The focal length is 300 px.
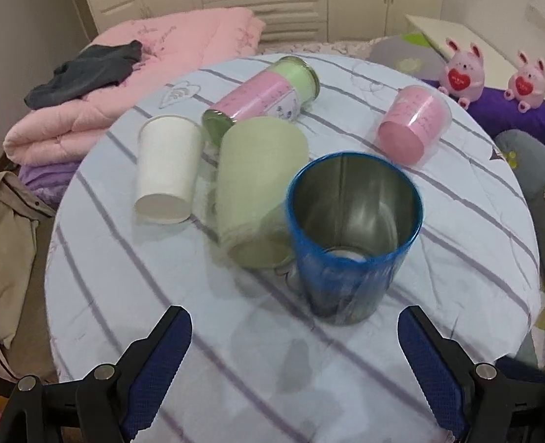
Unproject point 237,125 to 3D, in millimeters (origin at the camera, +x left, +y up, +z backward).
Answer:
(29, 78, -236)

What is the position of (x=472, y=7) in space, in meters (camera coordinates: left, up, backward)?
(-1.088, 1.219, -1.091)

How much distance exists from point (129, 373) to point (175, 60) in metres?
1.022

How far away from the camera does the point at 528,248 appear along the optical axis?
0.698 feet

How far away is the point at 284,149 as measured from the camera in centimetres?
22.1

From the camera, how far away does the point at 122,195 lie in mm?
300

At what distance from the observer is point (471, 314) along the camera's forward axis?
0.188 m

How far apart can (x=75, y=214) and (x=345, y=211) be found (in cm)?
29.4

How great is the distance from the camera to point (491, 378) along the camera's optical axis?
0.059m

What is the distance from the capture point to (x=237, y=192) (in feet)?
0.678

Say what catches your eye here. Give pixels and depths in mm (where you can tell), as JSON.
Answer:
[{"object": "blue metal cup", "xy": [351, 239]}, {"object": "white paper cup", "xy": [167, 168], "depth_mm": 243}, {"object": "pink cup", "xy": [415, 124], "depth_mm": 250}, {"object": "striped cloth", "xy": [250, 372], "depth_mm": 187}, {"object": "pale green cup", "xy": [258, 190], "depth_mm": 203}, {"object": "pink-and-green jar", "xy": [265, 94], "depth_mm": 281}]

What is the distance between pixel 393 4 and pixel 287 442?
7.060ft

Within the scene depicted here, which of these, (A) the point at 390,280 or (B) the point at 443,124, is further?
(B) the point at 443,124

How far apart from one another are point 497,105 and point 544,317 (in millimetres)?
521

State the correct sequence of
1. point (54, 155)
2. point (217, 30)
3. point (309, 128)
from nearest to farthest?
point (309, 128) < point (54, 155) < point (217, 30)

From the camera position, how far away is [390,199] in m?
0.153

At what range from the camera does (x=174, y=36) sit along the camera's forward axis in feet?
3.288

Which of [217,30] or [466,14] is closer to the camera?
[217,30]
